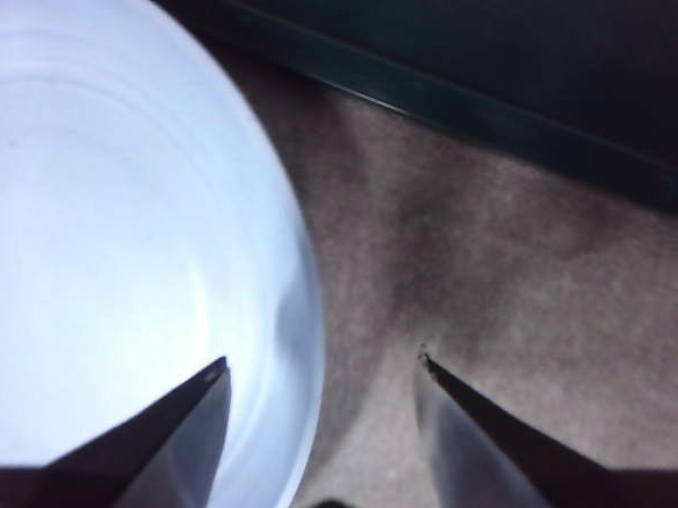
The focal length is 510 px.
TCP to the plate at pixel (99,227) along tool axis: 0.040 meters
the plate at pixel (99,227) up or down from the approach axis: up
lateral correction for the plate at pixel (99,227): left
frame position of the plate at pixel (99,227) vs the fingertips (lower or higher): higher
